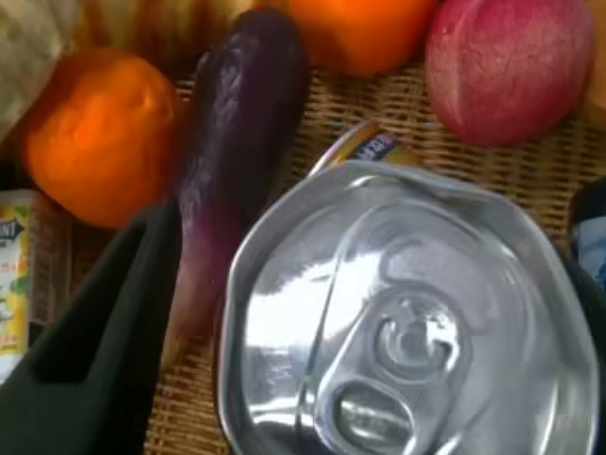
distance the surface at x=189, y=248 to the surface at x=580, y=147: 20.6 cm
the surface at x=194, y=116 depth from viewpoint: 21.3 cm
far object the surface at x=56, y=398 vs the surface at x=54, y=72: the surface at x=54, y=72
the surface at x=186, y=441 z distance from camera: 22.5 cm
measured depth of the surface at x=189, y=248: 19.8 cm
